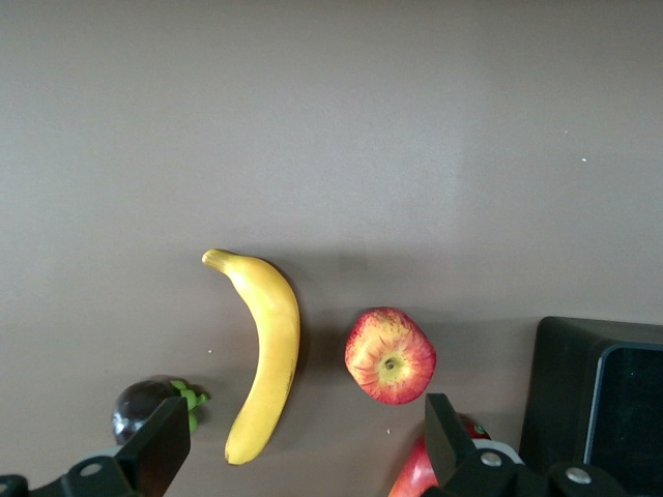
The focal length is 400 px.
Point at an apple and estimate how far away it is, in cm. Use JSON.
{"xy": [390, 354], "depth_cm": 30.1}
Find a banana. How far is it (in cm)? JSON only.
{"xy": [270, 299], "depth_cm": 32.7}
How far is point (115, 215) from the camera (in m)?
0.352
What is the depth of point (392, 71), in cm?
33.6
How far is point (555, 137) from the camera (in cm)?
34.0
